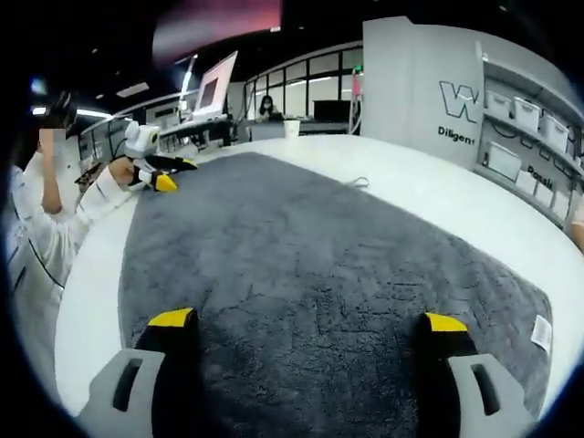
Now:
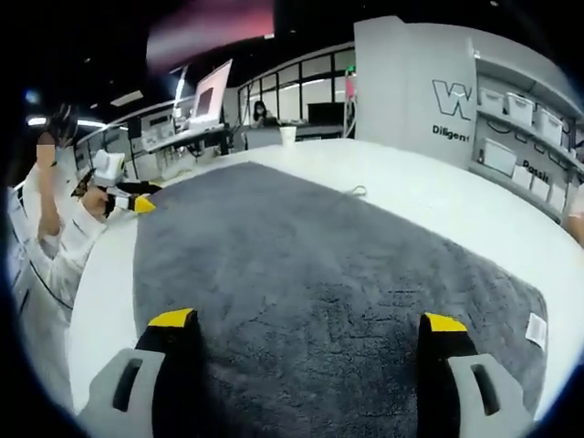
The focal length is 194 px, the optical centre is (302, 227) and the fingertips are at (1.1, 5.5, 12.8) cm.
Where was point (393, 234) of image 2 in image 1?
[394, 226]
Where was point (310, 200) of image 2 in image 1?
[310, 189]
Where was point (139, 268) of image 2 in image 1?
[130, 250]
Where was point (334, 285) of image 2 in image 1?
[327, 276]
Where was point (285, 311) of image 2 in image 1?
[270, 299]
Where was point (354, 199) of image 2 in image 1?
[355, 190]
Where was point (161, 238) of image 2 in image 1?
[156, 220]
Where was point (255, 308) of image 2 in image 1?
[239, 296]
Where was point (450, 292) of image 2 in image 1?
[453, 287]
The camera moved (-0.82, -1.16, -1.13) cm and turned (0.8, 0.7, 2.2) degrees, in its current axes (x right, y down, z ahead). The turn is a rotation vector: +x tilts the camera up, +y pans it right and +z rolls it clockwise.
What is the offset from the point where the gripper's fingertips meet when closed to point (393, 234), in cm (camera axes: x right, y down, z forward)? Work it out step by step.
Same point in image 1: (394, 226)
Lens distortion: small
Corrected for the turn = (394, 226) rotated by (-0.8, -0.7, -2.2) degrees = (391, 225)
Parallax in y = 225 - 234 = -9 px, too small to triangulate
Depth by eye ≈ 21.6 cm
Right of the camera ≈ 11.1 cm
Down from the camera ≈ 0.9 cm
From the fingertips = (right, down, depth) - fingertips = (11.1, 0.9, 21.6) - (1.1, 5.5, 12.8) = (10.0, -4.6, 8.8) cm
Between the fingers? no
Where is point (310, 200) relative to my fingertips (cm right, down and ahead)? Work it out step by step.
Same point in image 1: (310, 189)
Lens distortion: small
Corrected for the turn = (310, 189) rotated by (-0.8, -0.7, -2.2) degrees = (306, 192)
Parallax in y = 192 - 200 = -8 px, too small to triangulate
Depth by eye ≈ 30.0 cm
Right of the camera = (x - centre x) · depth / focal length = (310 - 302) · 30.0 / 194 = 1.2 cm
Down from the camera = (y - centre y) · depth / focal length = (200 - 227) · 30.0 / 194 = -4.2 cm
From the fingertips = (right, down, depth) - fingertips = (1.2, -4.2, 30.0) - (1.1, 5.5, 12.8) = (0.1, -9.7, 17.2) cm
Between the fingers? no
